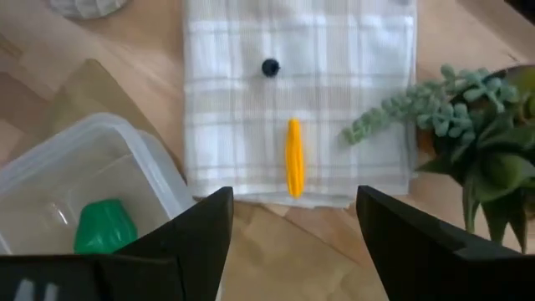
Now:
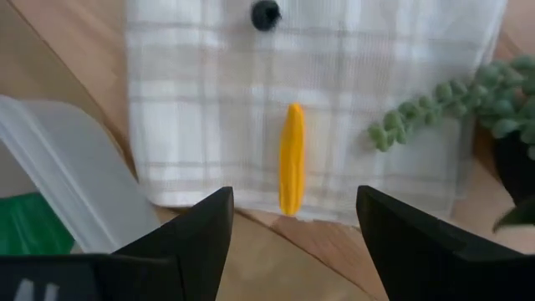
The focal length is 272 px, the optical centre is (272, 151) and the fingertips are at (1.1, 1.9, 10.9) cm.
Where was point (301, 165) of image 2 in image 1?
[301, 161]
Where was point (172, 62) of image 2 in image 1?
[214, 100]
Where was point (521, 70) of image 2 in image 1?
[430, 87]
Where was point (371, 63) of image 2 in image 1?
[337, 91]
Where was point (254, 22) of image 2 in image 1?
[264, 73]
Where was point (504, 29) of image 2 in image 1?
[418, 63]
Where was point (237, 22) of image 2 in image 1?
[253, 74]
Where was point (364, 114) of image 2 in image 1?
[338, 123]
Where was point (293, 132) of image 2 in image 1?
[293, 139]
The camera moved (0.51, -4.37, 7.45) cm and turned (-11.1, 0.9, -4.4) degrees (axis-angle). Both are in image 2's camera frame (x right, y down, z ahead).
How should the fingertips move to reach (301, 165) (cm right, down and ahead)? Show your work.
Match in image 1: (301, 161)
Lens distortion: small
Corrected for the turn = (301, 161) rotated by (11.1, -0.9, 4.4) degrees = (298, 110)
Disparity in y = 110 - 165 = -55 px
Pixels from centre = 110 - 151 = -41 px
Depth = (focal length * move down - pixels from centre * move ahead) / disparity = (272 * (-4.37) - (-41) * 7.45) / (-55) = (-1188.64 - (-305.45)) / (-55) = -883.19 / (-55) = 16.1 cm
Right of the camera = (x - centre x) * depth / focal length = (301 - 272) * 16.1 / 272 = 1.7 cm
Down from the camera = (y - centre y) * depth / focal length = (165 - 151) * 16.1 / 272 = 0.8 cm
Offset = (right, down, depth) - fingertips = (1.7, 0.8, 16.1) - (1.1, 1.9, 10.9) = (0.6, -1.1, 5.2) cm
Between the fingers? no
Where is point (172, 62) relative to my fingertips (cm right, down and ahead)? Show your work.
Match in image 1: (214, 100)
Lens distortion: small
Corrected for the turn = (214, 100) rotated by (11.1, -0.9, 4.4) degrees = (212, 38)
Disparity in x = 212 - 172 = 40 px
Pixels from centre = 212 - 272 = -60 px
Depth = (focal length * move right - pixels from centre * move ahead) / disparity = (272 * 0.51 - (-60) * 7.45) / 40 = (138.72 - (-447)) / 40 = 585.72 / 40 = 14.6 cm
Right of the camera = (x - centre x) * depth / focal length = (172 - 272) * 14.6 / 272 = -5.4 cm
Down from the camera = (y - centre y) * depth / focal length = (62 - 151) * 14.6 / 272 = -4.8 cm
Offset = (right, down, depth) - fingertips = (-5.4, -4.8, 14.6) - (1.1, 1.9, 10.9) = (-6.5, -6.7, 3.7) cm
Between the fingers? no
